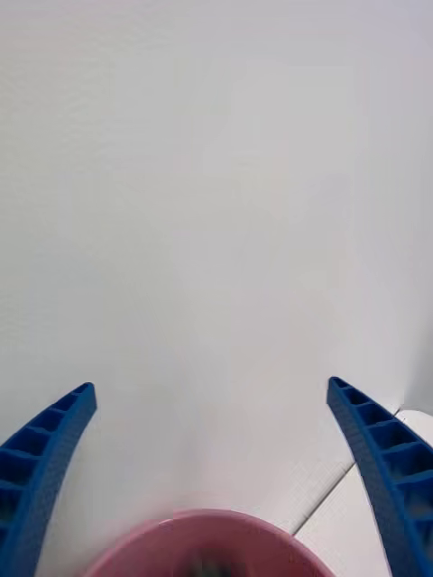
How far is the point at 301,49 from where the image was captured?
0.204m

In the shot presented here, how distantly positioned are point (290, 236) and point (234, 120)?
0.091m

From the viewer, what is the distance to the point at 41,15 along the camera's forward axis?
0.119 m

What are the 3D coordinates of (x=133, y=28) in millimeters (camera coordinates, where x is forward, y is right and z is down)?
(139, -32, -104)

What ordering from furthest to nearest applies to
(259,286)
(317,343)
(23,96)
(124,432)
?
(317,343), (259,286), (124,432), (23,96)

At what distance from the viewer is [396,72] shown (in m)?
0.278

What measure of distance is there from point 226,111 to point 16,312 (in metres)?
0.138

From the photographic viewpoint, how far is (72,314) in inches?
6.10

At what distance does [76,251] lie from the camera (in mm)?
148

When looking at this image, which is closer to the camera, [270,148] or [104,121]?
[104,121]

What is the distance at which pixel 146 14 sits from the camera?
0.141 m

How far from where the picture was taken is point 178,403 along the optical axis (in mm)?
217

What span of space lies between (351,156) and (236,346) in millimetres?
170

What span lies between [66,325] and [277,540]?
0.195 metres

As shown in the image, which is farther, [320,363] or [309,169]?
[320,363]

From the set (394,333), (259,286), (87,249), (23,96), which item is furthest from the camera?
(394,333)

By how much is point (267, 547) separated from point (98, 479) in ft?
0.415

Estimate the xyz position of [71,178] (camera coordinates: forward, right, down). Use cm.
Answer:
(13.9, -5.7, -4.4)

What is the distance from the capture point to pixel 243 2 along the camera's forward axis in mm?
169

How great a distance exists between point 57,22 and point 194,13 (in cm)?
6.3

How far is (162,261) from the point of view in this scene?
180mm

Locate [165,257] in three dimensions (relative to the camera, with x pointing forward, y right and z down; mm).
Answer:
(180, -25, -17)
